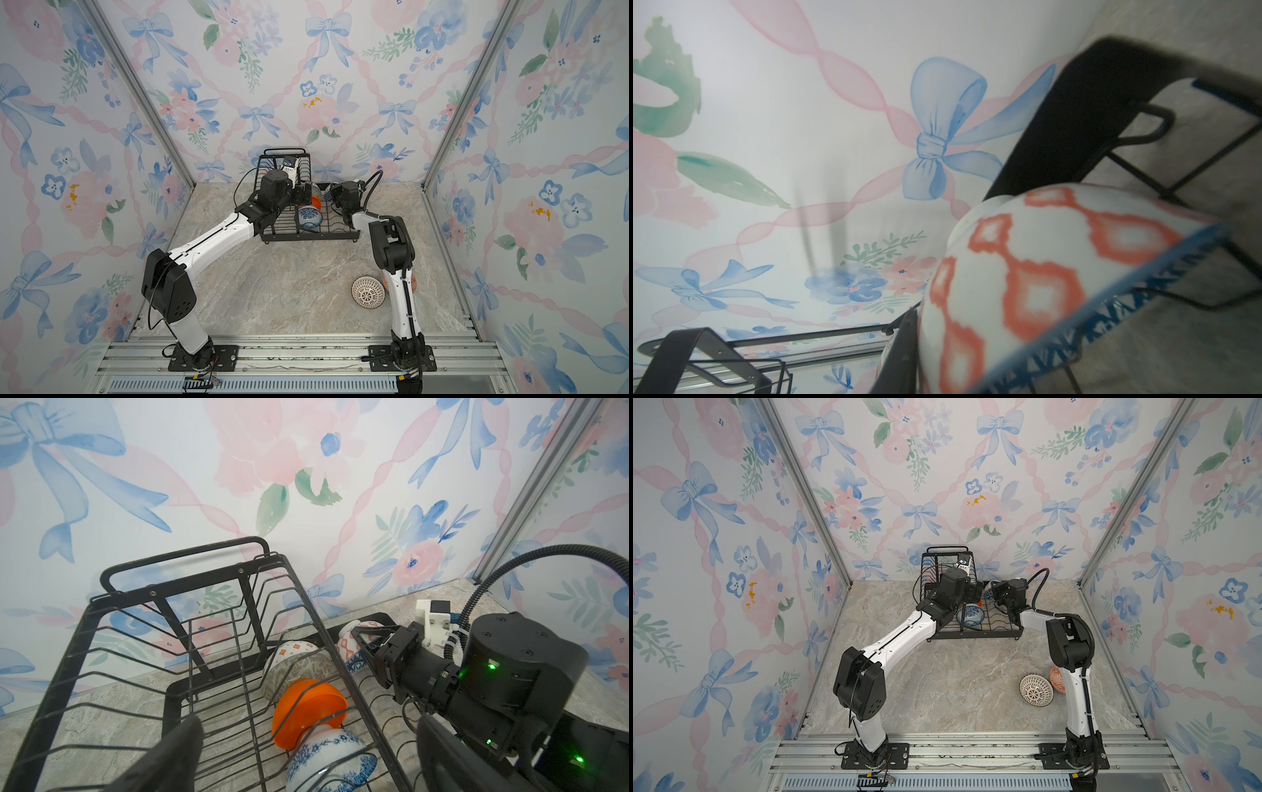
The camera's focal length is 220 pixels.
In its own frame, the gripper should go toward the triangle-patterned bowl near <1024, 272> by 0.02 m right and 0.05 m up.
